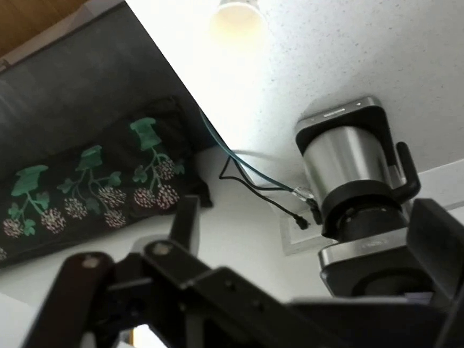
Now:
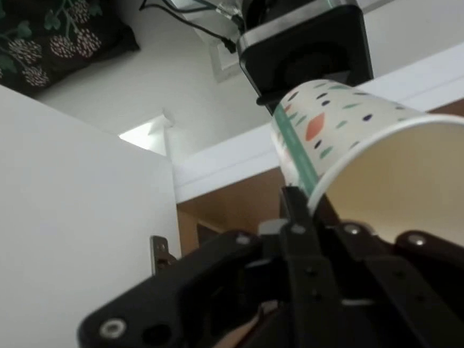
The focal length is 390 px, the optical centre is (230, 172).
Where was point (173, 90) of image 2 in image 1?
[239, 253]
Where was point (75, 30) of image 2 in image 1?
[158, 185]
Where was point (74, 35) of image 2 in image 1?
[157, 189]
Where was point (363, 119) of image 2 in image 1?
out of view
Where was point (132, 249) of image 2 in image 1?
out of view
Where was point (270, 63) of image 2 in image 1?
[352, 278]
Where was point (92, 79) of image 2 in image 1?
[164, 226]
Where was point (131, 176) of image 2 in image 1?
out of view
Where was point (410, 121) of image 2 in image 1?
out of view
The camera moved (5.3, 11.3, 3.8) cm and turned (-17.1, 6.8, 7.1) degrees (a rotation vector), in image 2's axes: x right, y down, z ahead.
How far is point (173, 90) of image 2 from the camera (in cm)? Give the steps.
In image 1: (239, 253)
Lens distortion: small
With the camera's turn undone = (239, 253) rotated by (17.1, -6.8, -7.1) degrees = (195, 137)
Shift in y = 137 - 90 = 47 px
Pixels from centre = 137 - 172 = -35 px
Depth = (focal length × move down - pixels from centre × move ahead) / shift = (390 × 11.3 - (-35) × 3.8) / 47 = (4407 - (-133)) / 47 = 4540 / 47 = 96.6 cm
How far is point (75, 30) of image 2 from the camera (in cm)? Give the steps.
In image 1: (158, 185)
Lens distortion: small
With the camera's turn undone = (158, 185) rotated by (17.1, -6.8, -7.1) degrees = (100, 77)
Shift in y = 77 - 30 = 47 px
Pixels from centre = 77 - 172 = -95 px
Depth = (focal length × move down - pixels from centre × move ahead) / shift = (390 × 11.3 - (-95) × 3.8) / 47 = (4407 - (-361)) / 47 = 4768 / 47 = 101.4 cm
